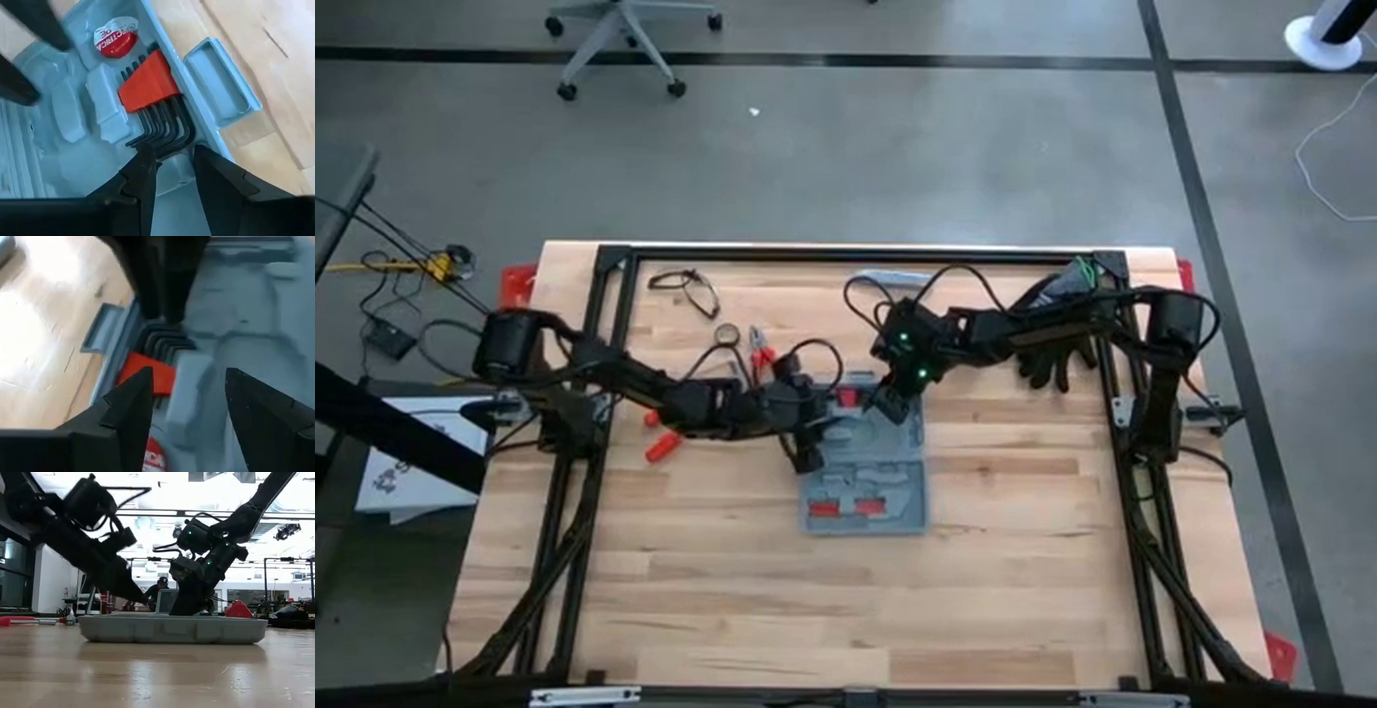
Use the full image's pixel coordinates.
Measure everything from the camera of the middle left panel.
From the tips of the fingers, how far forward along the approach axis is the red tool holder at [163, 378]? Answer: 40 millimetres
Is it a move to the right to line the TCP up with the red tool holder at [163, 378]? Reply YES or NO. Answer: NO
